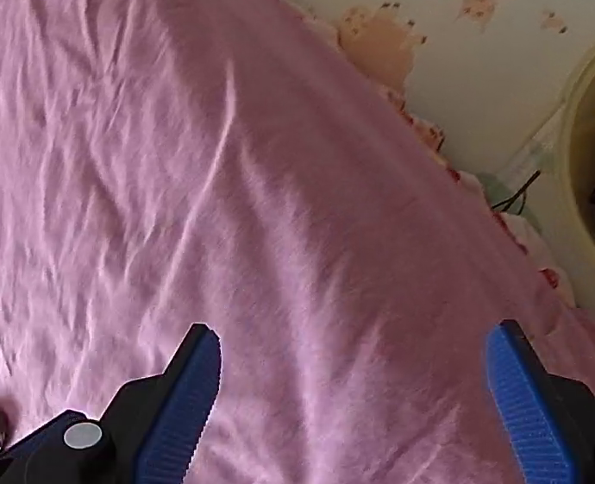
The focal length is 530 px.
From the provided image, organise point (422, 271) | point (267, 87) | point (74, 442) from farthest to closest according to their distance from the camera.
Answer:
point (267, 87), point (422, 271), point (74, 442)

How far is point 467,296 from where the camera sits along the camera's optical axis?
0.928ft

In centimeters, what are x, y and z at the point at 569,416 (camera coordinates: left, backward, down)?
(-4.7, -8.2, 3.2)

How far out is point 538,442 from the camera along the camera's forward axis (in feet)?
0.281

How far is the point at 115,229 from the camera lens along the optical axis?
0.387 meters

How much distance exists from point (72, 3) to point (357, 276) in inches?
15.71

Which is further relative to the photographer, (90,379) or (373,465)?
(90,379)

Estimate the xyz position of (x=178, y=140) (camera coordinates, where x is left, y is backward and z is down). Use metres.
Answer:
(0.082, -0.355, -0.069)

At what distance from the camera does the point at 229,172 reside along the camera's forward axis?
32.1 cm

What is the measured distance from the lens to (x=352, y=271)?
0.278 m

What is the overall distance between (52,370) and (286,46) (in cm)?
36.4

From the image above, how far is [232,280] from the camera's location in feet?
1.041

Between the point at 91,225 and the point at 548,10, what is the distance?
689 millimetres

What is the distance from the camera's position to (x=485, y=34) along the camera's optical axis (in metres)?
0.731

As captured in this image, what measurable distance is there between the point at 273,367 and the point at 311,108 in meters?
0.182

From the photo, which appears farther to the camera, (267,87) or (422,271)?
(267,87)

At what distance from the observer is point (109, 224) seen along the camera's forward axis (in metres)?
0.392

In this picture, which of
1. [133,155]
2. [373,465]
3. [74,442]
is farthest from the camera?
[133,155]

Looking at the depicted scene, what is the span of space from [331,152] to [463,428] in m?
0.184

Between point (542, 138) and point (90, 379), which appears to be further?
point (542, 138)

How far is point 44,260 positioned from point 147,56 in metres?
0.206

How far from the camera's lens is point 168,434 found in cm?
9.3

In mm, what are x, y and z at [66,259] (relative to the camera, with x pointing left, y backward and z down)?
(197, -423, 17)
